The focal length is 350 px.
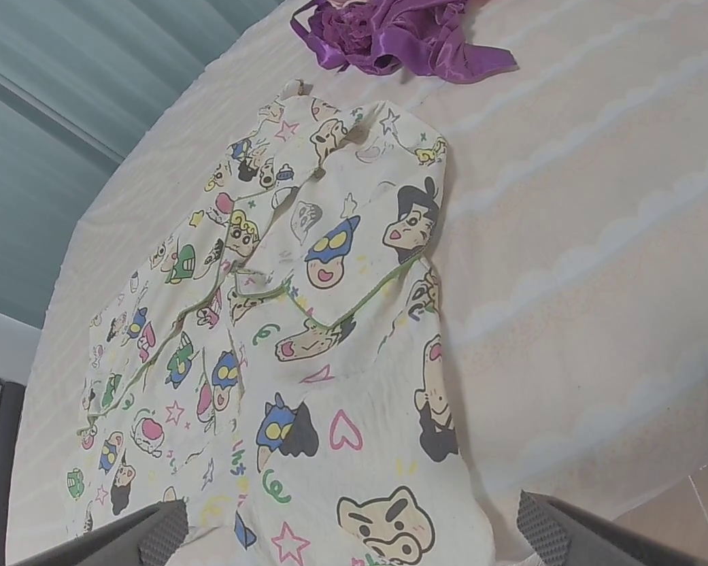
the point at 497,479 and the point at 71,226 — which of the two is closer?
the point at 497,479

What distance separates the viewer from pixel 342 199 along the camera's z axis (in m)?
0.307

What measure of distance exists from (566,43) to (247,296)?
1.161 ft

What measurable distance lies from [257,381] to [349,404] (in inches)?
3.35

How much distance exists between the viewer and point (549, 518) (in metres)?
0.069

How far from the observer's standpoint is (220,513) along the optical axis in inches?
8.08

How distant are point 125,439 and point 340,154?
14.43 inches

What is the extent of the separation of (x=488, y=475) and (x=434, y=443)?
32 mm

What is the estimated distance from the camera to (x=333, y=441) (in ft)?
0.587

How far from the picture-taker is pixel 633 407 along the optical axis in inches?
5.08

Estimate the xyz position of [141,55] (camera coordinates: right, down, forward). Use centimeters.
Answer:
(-87.8, -98.8, 122.2)

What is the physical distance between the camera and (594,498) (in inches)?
5.20

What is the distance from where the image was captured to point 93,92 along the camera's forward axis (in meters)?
1.243

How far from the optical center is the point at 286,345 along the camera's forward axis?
23.8cm

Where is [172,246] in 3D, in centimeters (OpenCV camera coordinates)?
(-25.0, -5.5, 45.5)

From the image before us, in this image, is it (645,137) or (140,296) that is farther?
(140,296)

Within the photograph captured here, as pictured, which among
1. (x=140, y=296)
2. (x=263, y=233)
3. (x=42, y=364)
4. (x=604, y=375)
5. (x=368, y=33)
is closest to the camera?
(x=604, y=375)

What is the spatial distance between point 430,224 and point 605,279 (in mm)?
108

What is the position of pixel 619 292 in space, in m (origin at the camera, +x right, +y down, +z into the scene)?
(0.134, 0.002, 0.154)

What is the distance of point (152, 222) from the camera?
23.65 inches

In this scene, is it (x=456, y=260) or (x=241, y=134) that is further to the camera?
(x=241, y=134)

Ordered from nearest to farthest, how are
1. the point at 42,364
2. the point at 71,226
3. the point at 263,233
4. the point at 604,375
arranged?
1. the point at 604,375
2. the point at 263,233
3. the point at 42,364
4. the point at 71,226

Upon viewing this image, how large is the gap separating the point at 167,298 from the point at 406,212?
296 mm
